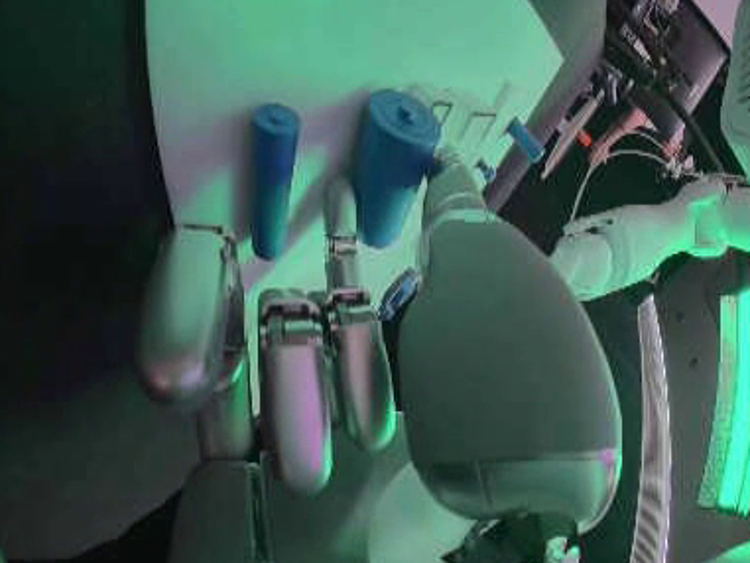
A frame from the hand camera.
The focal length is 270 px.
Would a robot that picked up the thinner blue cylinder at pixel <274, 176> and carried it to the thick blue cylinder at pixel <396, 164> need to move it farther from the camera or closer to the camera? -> farther
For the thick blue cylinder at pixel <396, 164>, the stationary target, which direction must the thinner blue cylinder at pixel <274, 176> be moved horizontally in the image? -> right
